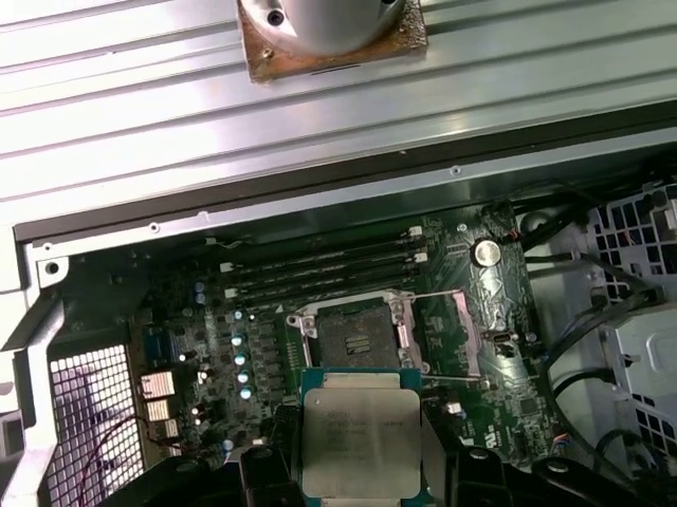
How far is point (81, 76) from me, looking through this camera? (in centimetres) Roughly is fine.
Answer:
Point (81, 76) sits about 37 cm away.
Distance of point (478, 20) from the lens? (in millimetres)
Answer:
I'd say 367 mm.
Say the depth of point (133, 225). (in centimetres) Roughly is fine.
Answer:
Roughly 19 cm from the viewpoint.
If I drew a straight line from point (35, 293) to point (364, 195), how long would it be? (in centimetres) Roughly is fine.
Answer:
16 cm
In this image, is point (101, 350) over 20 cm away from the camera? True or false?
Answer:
True.
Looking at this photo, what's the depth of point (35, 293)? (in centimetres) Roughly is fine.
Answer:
Point (35, 293) sits about 19 cm away.
